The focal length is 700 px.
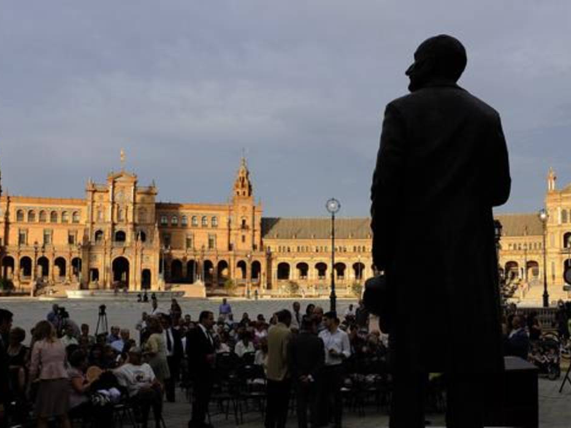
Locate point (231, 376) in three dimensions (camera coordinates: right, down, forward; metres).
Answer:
(-0.98, 2.95, 12.66)

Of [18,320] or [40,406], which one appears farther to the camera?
[18,320]

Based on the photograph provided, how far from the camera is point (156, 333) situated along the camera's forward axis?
1204 centimetres

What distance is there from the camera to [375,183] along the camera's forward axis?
3.72 m

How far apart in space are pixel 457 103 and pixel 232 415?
9862mm

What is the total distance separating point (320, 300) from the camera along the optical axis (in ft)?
254

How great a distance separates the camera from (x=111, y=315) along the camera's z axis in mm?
43548

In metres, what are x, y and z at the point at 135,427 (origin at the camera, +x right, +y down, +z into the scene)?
(-2.27, 3.23, 10.47)

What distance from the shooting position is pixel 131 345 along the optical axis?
1394 centimetres

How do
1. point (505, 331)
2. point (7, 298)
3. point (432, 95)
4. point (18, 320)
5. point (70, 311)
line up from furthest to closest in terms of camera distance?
point (7, 298)
point (70, 311)
point (18, 320)
point (505, 331)
point (432, 95)

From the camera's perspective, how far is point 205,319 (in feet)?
38.7

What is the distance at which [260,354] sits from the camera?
12727 millimetres

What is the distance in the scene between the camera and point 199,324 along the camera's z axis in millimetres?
11409

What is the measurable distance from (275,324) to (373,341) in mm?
4932

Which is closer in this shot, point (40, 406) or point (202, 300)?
point (40, 406)

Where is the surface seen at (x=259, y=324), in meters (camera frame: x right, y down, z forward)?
(-0.62, 2.61, 16.38)

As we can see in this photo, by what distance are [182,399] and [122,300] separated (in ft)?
188

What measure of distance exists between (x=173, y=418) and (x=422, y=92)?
9465mm

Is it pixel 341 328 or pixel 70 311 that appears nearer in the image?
pixel 341 328

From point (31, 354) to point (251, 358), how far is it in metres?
5.75

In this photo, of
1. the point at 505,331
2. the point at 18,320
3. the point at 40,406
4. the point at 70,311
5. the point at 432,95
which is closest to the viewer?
the point at 432,95

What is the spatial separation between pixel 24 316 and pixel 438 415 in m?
34.6

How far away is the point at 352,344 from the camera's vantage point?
14.0 m
